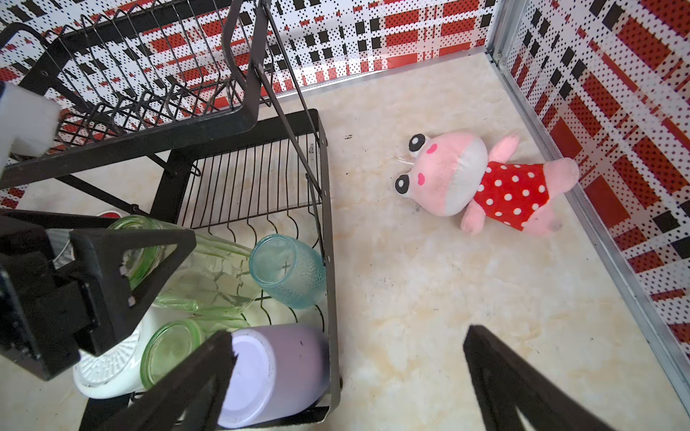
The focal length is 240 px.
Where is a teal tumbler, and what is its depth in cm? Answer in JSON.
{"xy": [286, 265], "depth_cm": 25.9}
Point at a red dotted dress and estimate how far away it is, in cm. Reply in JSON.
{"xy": [511, 195], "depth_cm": 30.2}
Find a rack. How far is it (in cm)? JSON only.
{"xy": [233, 186], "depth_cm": 45.3}
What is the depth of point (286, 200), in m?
0.413
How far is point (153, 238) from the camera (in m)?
0.174
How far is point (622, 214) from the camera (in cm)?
33.5
